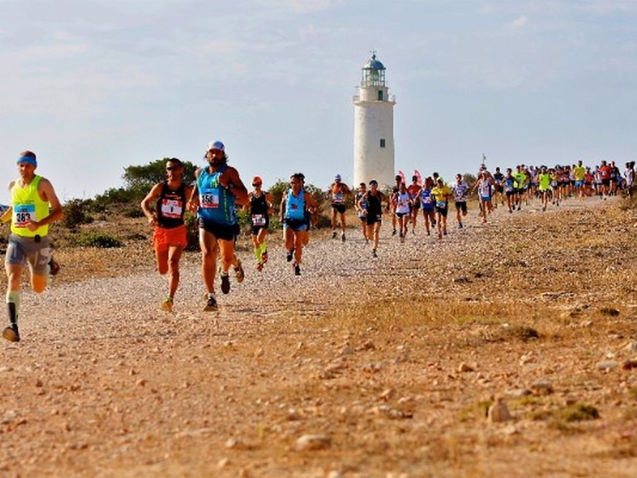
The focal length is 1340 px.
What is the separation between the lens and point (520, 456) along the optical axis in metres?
6.73

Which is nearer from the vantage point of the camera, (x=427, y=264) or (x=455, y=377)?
(x=455, y=377)

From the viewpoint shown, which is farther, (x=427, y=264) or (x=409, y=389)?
(x=427, y=264)

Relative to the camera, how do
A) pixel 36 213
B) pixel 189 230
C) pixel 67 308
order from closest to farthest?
pixel 36 213 → pixel 67 308 → pixel 189 230

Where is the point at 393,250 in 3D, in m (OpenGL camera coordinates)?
(1.61, -0.25, -28.54)

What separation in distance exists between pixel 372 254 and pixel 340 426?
64.4 feet

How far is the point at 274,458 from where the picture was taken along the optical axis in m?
6.89

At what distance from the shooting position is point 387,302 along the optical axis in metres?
16.1

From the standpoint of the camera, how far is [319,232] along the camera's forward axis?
129 feet

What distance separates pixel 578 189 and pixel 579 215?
704 inches

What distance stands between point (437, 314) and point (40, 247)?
4199 mm

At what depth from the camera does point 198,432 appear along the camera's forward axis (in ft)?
25.3

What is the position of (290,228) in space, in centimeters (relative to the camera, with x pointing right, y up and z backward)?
(-47, 17, -2234)

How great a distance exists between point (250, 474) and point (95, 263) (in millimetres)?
22387

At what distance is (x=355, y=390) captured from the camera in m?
9.04

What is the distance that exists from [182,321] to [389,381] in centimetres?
530

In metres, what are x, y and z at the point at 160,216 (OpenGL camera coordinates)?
(-1.79, 0.26, -15.08)

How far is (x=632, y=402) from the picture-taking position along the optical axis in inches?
320

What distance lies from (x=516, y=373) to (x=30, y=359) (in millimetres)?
4310

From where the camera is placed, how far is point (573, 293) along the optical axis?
17400 millimetres

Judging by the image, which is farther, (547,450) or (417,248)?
(417,248)

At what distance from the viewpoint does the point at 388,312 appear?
573 inches

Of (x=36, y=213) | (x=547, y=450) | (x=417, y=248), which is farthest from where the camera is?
(x=417, y=248)
